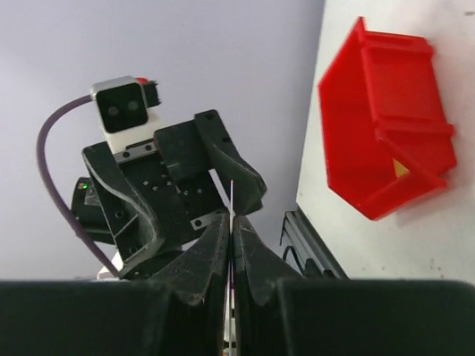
Q1. Does the red bin measure less than 60 millimetres from side to side?
A1. no

Q2. please estimate depth for the red bin
A2. About 297 millimetres from the camera.

